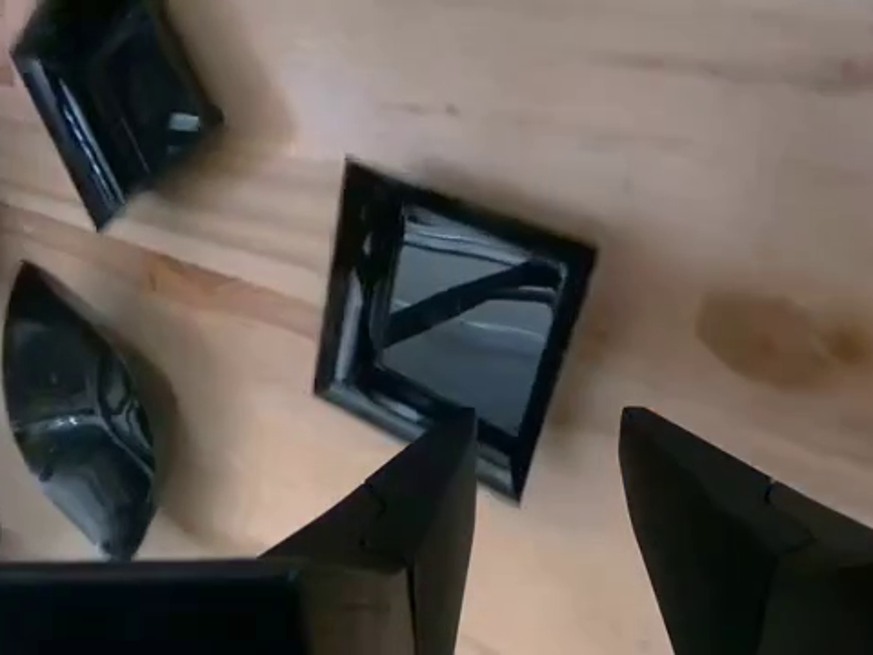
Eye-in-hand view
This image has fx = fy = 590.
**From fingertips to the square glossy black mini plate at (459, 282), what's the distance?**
around 45 millimeters

